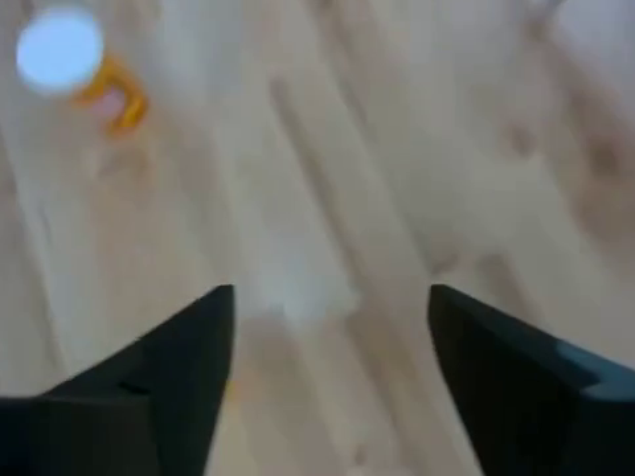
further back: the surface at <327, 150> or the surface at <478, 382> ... surface at <327, 150>
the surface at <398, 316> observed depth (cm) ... 24
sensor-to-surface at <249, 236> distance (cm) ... 26
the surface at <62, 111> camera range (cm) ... 28
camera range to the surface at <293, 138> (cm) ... 27
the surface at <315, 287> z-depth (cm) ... 25
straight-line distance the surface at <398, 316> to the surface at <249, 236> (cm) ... 10
